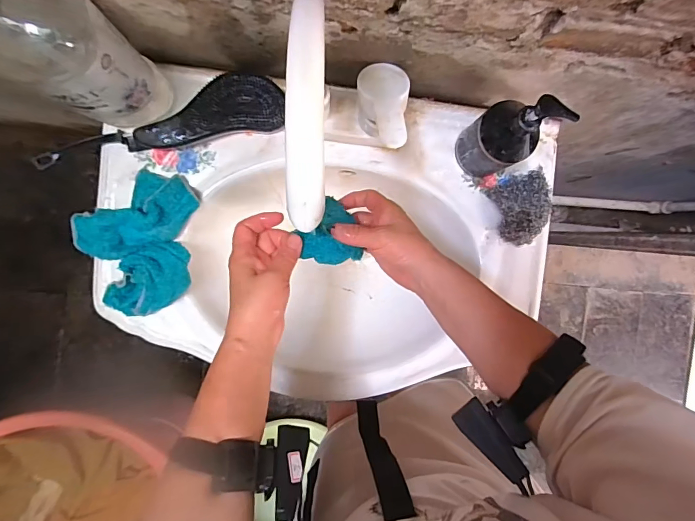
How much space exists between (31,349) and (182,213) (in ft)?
3.520

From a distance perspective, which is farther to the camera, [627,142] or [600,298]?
[600,298]

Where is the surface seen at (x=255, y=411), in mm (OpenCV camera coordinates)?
(-76, 128, 356)

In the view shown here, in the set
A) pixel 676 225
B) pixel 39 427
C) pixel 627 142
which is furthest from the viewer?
pixel 676 225

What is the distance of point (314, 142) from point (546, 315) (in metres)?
1.251

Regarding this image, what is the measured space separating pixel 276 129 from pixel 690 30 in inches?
17.05

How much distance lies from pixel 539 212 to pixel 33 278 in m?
1.384

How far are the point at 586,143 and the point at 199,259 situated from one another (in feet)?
2.047

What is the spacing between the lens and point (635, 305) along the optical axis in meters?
1.343

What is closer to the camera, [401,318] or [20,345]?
[401,318]

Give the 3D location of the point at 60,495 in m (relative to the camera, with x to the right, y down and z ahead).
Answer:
(-0.592, 0.490, 0.914)

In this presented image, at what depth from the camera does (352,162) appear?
53.8 centimetres

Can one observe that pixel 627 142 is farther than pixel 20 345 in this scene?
No

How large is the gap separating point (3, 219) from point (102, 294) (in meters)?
1.000

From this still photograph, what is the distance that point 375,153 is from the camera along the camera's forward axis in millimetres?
545

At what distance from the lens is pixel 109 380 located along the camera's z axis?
129.5 centimetres

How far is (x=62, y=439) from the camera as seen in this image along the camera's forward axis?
85.9 cm

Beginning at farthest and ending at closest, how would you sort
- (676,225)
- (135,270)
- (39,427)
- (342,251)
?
(676,225), (39,427), (135,270), (342,251)

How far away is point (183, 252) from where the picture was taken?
52.9 centimetres

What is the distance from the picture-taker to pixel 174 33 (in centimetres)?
45.1

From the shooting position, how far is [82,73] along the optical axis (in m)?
0.392

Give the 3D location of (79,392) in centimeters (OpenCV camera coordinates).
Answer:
(-77.6, 38.6, 127.9)

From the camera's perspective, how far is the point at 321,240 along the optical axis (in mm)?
428
